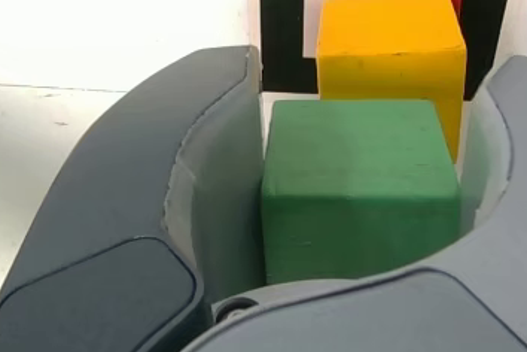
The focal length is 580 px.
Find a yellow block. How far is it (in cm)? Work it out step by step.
Pixel: (384, 45)
Edge pixels: (317, 76), (463, 76)
Span in pixels = 463 − 317 = 146 px
Real span ≈ 3.8 cm
Distance from the camera = focal length × real span ÷ span in pixels = 580 × 3.8 ÷ 146 = 15.1 cm
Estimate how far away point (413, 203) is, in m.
0.111
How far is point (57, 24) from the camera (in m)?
0.258
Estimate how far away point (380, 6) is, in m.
0.173
